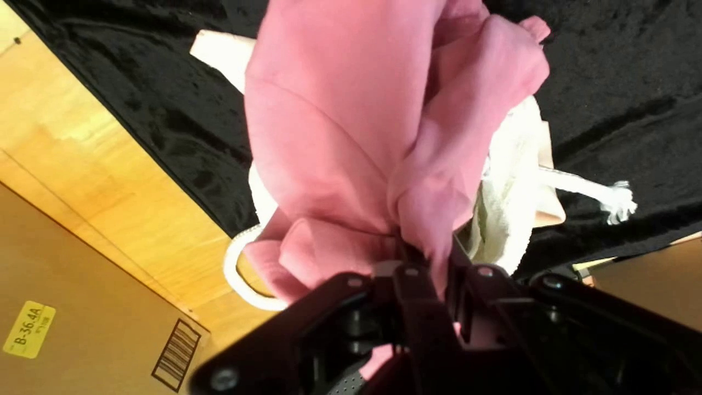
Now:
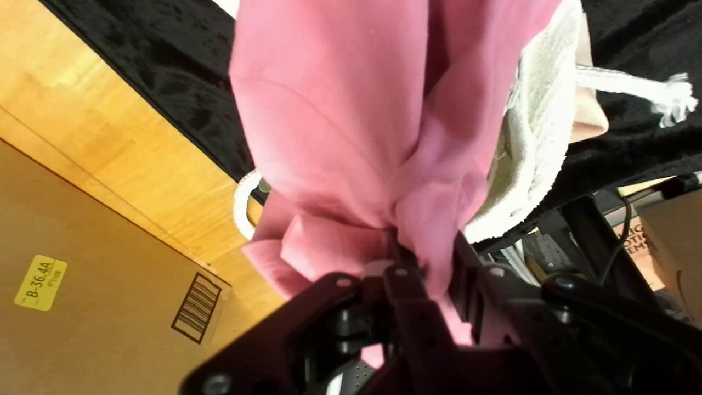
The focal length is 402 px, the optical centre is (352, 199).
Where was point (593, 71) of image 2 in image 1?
[553, 172]
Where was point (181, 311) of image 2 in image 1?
[161, 359]
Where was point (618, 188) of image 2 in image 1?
[573, 265]
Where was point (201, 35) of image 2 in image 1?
[214, 109]
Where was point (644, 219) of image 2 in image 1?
[595, 279]
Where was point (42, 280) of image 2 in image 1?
[31, 327]
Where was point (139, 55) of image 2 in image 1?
[154, 121]
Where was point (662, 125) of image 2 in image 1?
[609, 222]
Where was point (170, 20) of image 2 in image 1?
[188, 94]
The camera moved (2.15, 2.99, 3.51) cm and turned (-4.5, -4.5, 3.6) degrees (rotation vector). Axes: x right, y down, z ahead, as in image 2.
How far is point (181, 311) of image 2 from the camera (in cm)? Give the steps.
Same point in image 1: (161, 359)
Lens distortion: small
Corrected for the turn = (161, 359) rotated by (4.5, 4.5, -3.6) degrees = (212, 329)
Parallax in x = 212 − 181 = 31 px
Pixels from centre = 212 − 352 = -140 px
Depth = (focal length × move right − pixels from centre × move ahead) / parallax = (402 × 2.15 − (-140) × 3.51) / 31 = (864.3 − (-491.4)) / 31 = 1355.7 / 31 = 43.7 cm
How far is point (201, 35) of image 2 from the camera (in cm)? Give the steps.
Same point in image 1: (214, 109)
Lens distortion: small
Corrected for the turn = (214, 109) rotated by (4.5, 4.5, -3.6) degrees = (240, 86)
Parallax in y = 86 − 35 = 51 px
Pixels from centre = 86 − 199 = -113 px
Depth = (focal length × move down − pixels from centre × move ahead) / parallax = (402 × 2.99 − (-113) × 3.51) / 51 = (1201.98 − (-396.63)) / 51 = 1598.61 / 51 = 31.3 cm
